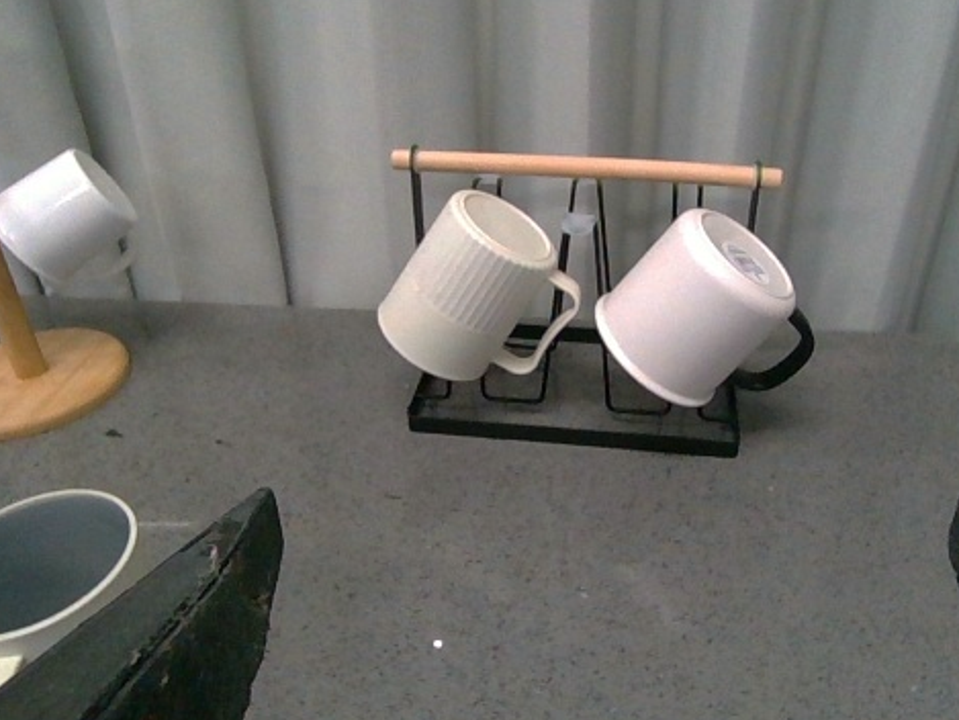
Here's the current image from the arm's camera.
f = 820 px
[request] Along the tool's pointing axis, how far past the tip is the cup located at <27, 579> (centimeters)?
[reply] 18.4 centimeters
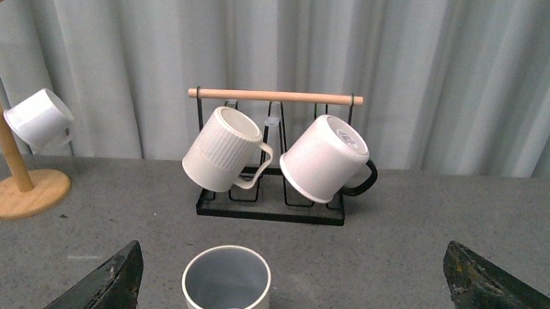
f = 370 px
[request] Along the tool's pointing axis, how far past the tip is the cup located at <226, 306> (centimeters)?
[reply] 20.4 centimeters
